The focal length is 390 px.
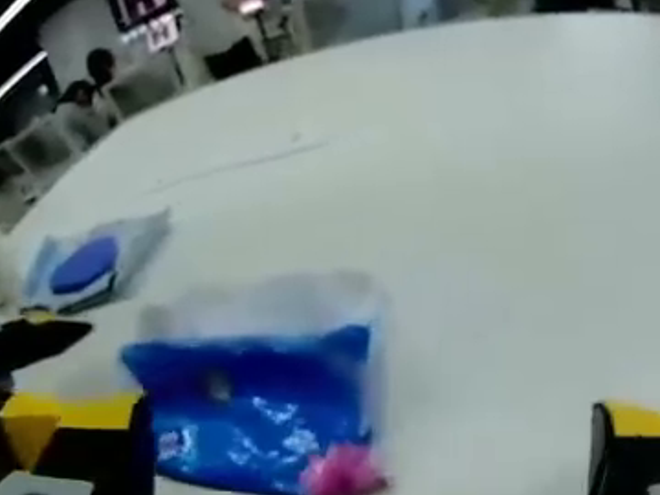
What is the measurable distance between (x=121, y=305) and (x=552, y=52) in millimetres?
648

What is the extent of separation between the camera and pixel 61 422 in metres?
0.073

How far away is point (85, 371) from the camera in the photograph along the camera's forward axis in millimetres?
241

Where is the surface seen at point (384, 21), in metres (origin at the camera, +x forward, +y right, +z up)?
(1.329, 0.196, 0.887)

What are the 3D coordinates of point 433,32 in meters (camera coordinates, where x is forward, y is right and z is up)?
(0.741, 0.220, 0.476)

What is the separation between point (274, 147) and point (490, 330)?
33.8 centimetres

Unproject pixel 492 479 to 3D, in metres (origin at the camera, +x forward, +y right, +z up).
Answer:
(0.123, 0.061, -0.092)

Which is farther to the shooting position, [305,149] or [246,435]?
[305,149]

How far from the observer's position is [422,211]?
26.4cm

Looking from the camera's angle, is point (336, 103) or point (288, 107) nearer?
point (336, 103)

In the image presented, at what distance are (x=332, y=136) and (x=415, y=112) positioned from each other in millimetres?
95

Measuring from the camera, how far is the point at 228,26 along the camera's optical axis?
2.386 metres

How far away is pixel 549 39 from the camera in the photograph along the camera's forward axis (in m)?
0.528

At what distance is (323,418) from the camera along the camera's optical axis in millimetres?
156

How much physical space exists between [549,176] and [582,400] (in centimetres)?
17.6

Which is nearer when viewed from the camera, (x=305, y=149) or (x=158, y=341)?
(x=158, y=341)

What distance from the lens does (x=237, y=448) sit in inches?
6.24

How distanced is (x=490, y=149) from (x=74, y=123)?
7.342 ft

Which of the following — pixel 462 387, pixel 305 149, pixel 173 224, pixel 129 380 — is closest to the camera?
pixel 462 387

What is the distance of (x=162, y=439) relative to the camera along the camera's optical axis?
0.169 metres

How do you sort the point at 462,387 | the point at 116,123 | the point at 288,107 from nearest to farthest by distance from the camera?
1. the point at 462,387
2. the point at 288,107
3. the point at 116,123

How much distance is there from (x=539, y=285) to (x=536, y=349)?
0.041 meters

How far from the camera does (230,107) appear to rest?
670 mm
